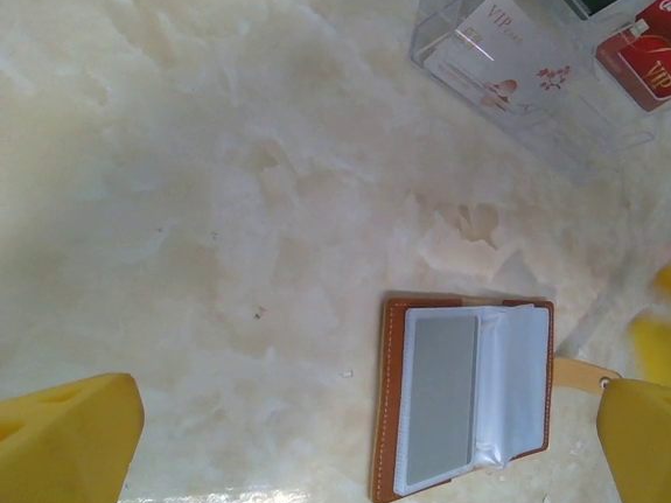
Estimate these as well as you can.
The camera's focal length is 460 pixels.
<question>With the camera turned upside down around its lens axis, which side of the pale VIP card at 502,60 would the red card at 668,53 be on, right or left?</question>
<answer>Left</answer>
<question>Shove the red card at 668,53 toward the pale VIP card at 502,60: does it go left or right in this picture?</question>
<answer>Left</answer>
